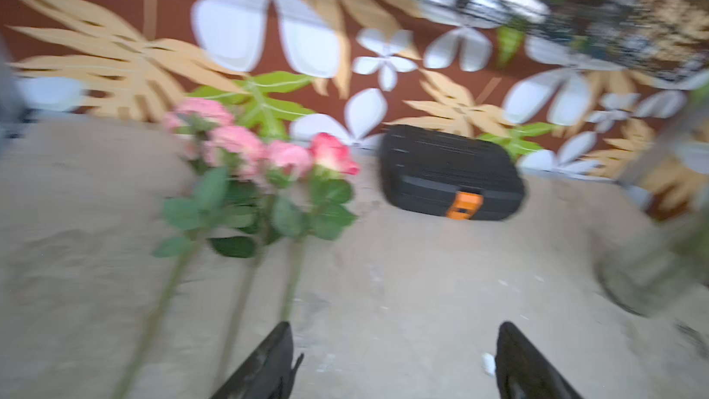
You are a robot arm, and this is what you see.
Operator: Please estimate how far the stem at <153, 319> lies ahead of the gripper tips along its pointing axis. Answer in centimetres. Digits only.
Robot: 12.5
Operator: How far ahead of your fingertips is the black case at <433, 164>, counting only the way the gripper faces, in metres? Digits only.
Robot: 0.348
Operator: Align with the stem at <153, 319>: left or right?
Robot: left
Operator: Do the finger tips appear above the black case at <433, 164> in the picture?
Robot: no
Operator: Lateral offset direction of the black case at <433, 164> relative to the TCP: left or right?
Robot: right
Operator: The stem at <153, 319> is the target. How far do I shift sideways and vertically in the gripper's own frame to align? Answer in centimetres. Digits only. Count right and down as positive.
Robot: [-22.9, 15.0]
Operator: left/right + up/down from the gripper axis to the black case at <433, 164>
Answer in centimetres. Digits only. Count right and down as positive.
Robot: [5.9, 10.2]
